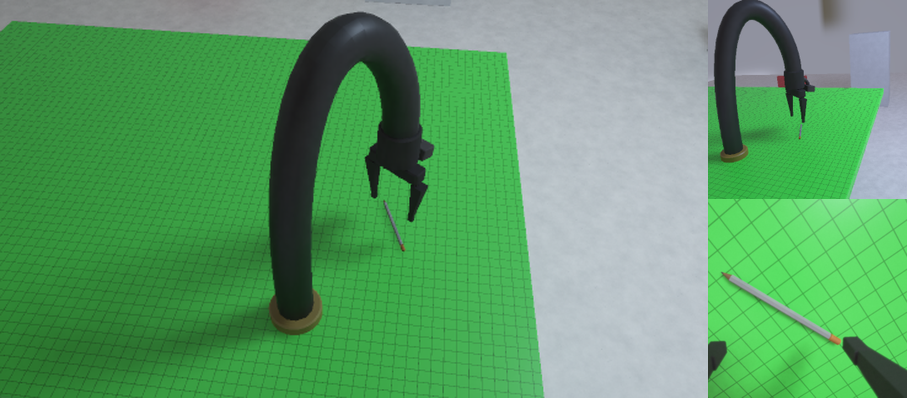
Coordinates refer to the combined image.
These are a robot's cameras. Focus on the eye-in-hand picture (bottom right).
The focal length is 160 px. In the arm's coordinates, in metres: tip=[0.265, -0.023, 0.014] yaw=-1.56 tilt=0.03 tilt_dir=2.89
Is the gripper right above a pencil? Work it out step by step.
Pencil: pixel (782, 308)
Spot straight below the gripper: (784, 315)
Error right in the picture ≈ -0.002 m
Error up in the picture ≈ 0.010 m
Picture right, in the arm's axes = (cos(yaw), sin(yaw)) = (cos(-1.56), sin(-1.56)) = (0.011, -1.000)
Picture up, in the arm's axes = (-sin(yaw), cos(yaw)) = (1.000, 0.011)
Move = error right * picture right + error up * picture up = -0.002 * (0.011, -1.000) + 0.010 * (1.000, 0.011) = (0.010, 0.002) m
Goal = tip + move = (0.265, -0.023) + (0.010, 0.002) = (0.275, -0.021) m
Distance to move = sqrt(0.010^2 + 0.002^2) = 0.010 m
Lined up (within 0.02 m)? 0.010 < 0.02, so yes
